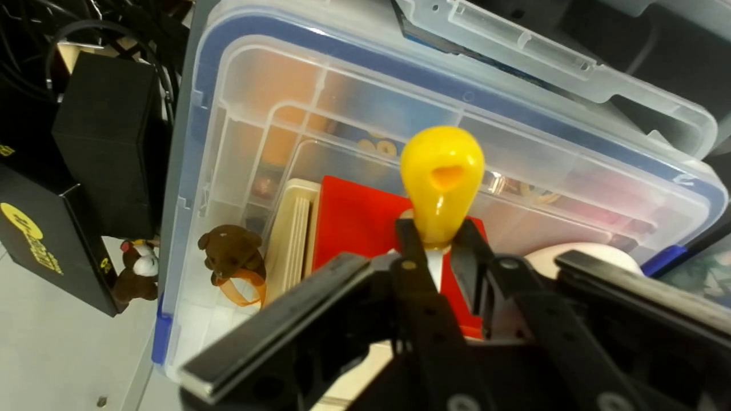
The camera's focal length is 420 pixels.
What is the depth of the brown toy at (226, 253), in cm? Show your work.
Real size ≈ 3.4 cm
Edges: (206, 256), (257, 250)
Size in the image = √((257 − 206)² + (256 − 250)²) = 51 px
Depth = focal length × real size / size in the image = 420 × 3.4 / 51 = 28.0 cm
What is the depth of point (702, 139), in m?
0.329
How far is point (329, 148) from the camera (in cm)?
26.5
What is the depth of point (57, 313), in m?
1.013
